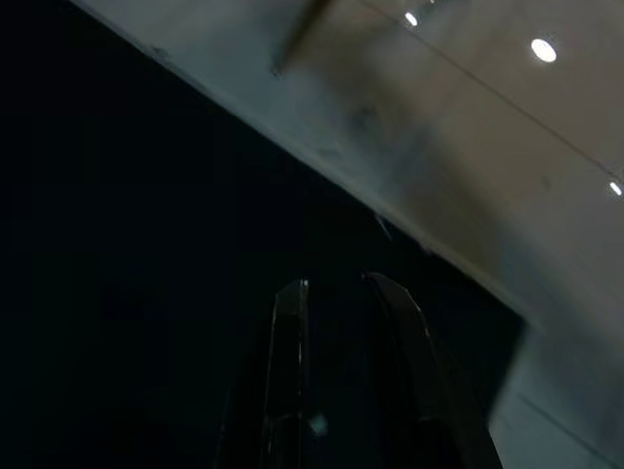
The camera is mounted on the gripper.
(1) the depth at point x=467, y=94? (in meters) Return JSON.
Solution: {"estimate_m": 0.988}
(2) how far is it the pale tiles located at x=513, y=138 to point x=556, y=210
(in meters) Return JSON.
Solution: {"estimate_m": 0.182}
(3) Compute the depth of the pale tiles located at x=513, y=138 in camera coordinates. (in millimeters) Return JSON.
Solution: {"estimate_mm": 965}
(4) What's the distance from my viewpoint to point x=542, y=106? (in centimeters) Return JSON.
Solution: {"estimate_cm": 101.3}
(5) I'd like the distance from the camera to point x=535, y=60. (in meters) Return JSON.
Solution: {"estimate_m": 1.062}
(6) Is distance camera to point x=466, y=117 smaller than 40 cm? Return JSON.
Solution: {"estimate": false}
